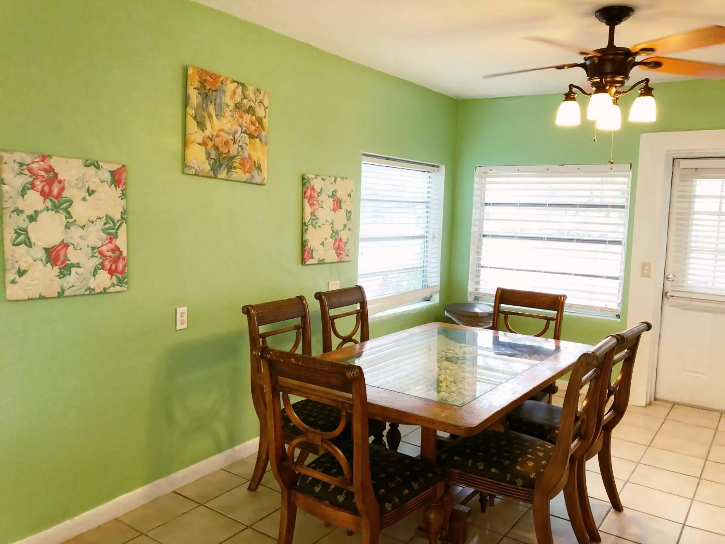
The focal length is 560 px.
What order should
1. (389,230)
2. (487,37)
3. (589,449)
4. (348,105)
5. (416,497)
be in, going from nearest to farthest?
(416,497) → (589,449) → (487,37) → (348,105) → (389,230)

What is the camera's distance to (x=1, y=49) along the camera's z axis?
2004 mm

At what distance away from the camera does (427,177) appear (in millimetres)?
4730

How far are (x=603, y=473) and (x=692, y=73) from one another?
1886 millimetres

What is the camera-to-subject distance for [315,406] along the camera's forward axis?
271cm

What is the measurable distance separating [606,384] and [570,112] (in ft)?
3.83

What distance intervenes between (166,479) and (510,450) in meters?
1.66

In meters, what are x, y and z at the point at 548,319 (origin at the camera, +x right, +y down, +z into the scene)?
(1.13, 0.29, 3.44)

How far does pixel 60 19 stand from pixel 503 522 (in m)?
2.80

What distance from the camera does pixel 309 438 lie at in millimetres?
1912

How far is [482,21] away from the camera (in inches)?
110

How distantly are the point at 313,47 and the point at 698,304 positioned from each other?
3.25 metres

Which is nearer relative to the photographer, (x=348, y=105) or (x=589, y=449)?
(x=589, y=449)

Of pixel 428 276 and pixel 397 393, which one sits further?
pixel 428 276

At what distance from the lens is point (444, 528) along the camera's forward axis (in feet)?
7.57

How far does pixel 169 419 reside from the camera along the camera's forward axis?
2754 millimetres

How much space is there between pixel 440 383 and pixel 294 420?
66 centimetres

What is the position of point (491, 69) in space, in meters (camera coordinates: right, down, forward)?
(0.85, -1.34, 3.74)

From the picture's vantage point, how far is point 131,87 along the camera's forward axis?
2428 millimetres

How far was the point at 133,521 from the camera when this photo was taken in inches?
99.5

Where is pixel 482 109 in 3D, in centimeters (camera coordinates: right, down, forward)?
(101, -136, 473)

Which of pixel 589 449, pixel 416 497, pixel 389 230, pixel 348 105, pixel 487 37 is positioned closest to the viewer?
pixel 416 497

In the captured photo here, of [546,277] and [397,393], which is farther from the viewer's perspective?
[546,277]
